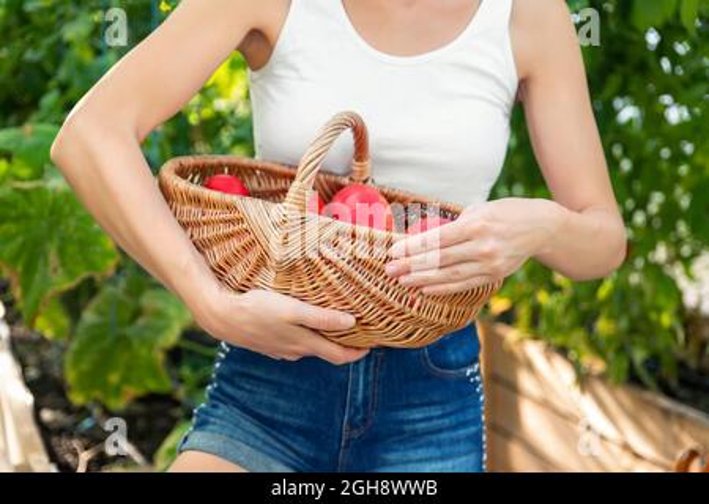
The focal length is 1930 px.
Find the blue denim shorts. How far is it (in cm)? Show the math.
Position in the image: (348, 411)
Edge pixels: (194, 418), (481, 405)
Size in pixels = √((481 - 194)² + (418 - 405)²) = 287 px
Physical size ≈ 34.5 cm
Depth = focal length × physical size / size in pixels = 1930 × 34.5 / 287 = 232.0 cm
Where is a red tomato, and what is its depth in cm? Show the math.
Position in the image: (361, 207)
Edge pixels: (331, 200), (393, 216)
Size in pixels = √((393 - 331)² + (216 - 200)²) = 64 px
Physical size ≈ 7.2 cm
Depth = focal length × physical size / size in pixels = 1930 × 7.2 / 64 = 217.1 cm
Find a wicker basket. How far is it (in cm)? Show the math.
Position in the image: (314, 241)
Edge pixels: (166, 166), (471, 320)
Size in pixels = √((471 - 166)² + (320 - 166)²) = 342 px
Physical size ≈ 37.2 cm
Depth = focal length × physical size / size in pixels = 1930 × 37.2 / 342 = 209.9 cm
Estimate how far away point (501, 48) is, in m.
2.342
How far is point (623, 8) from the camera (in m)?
2.900
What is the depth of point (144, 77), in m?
2.184
